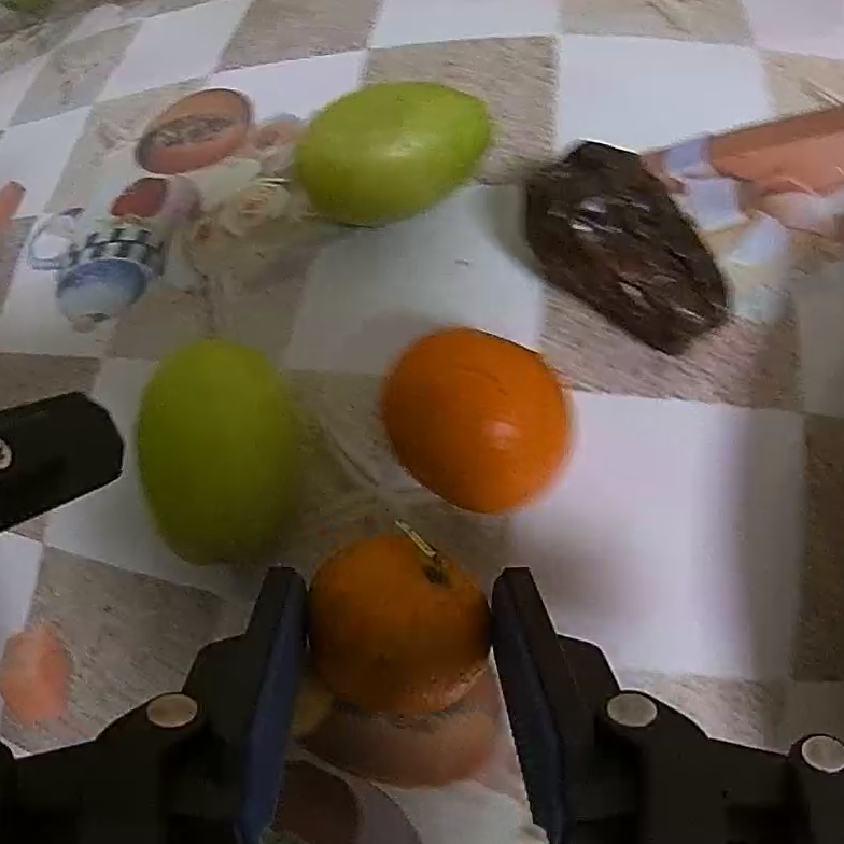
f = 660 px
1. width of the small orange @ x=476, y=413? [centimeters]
About 3.8 centimeters across.
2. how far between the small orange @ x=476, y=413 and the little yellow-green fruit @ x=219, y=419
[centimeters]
The distance is about 5.2 centimeters.
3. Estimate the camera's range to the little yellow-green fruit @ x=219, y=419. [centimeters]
13.1 centimeters, roughly.
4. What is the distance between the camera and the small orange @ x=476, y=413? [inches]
The small orange @ x=476, y=413 sits about 4.7 inches away.
